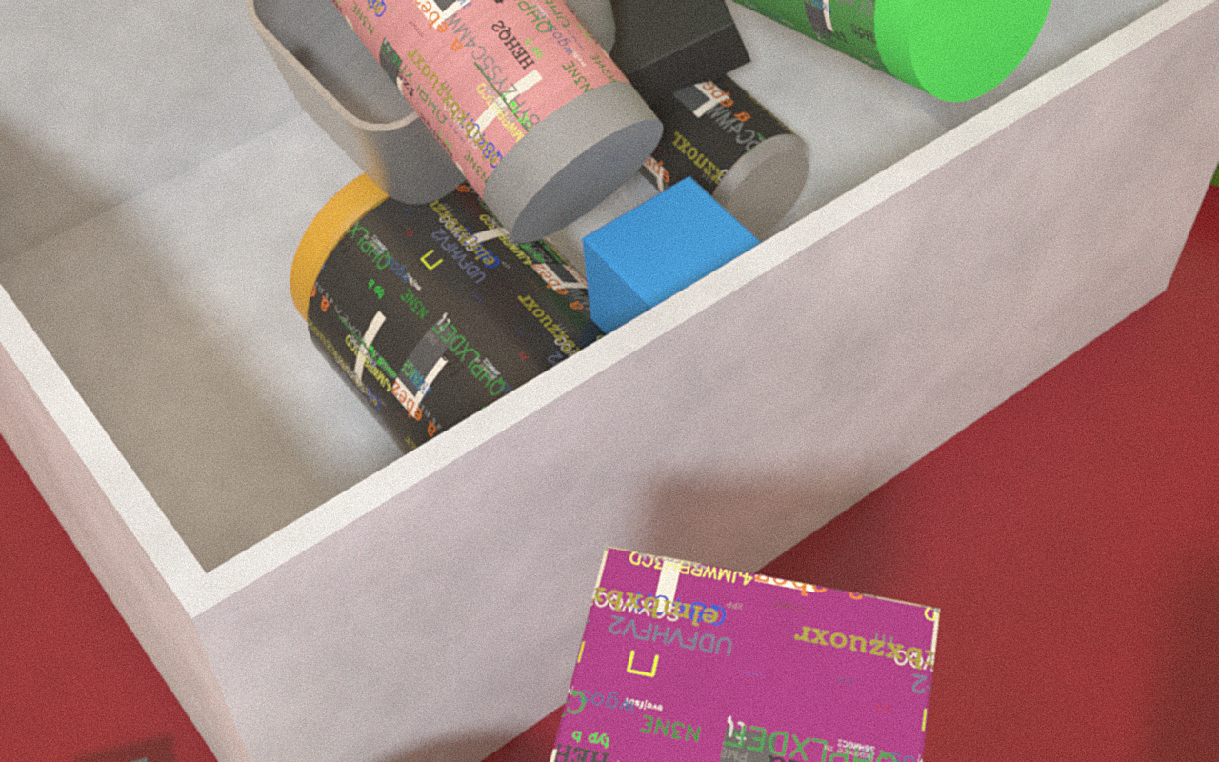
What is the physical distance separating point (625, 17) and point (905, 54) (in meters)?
0.170

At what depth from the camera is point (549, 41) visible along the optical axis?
1.620 feet

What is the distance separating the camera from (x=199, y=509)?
0.602 meters

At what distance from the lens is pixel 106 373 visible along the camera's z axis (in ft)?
2.097

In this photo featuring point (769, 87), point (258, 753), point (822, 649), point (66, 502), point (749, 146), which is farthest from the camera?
point (769, 87)

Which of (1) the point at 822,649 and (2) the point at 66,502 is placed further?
(2) the point at 66,502

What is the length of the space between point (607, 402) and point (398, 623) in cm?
8.2

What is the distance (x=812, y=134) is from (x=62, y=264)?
12.41 inches

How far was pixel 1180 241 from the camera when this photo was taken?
64.1cm

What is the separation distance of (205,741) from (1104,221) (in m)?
0.351

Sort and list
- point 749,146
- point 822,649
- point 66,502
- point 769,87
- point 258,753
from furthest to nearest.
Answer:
point 769,87 > point 749,146 > point 66,502 > point 258,753 > point 822,649

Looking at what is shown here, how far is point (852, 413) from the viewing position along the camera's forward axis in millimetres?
551

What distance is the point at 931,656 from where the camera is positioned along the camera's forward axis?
0.340m

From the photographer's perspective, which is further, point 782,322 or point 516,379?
point 516,379

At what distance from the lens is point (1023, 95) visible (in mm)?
491

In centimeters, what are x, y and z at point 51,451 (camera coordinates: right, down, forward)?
(-15.8, 2.0, 47.5)

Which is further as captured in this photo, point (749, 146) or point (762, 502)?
point (749, 146)

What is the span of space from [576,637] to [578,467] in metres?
0.094

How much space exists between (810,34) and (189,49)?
0.259 metres

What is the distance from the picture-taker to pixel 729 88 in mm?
660

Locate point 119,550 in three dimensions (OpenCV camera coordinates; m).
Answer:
(-0.133, 0.046, 0.455)

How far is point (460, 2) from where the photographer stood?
19.45 inches

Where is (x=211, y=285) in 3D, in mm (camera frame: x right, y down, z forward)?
(-158, -38, 666)
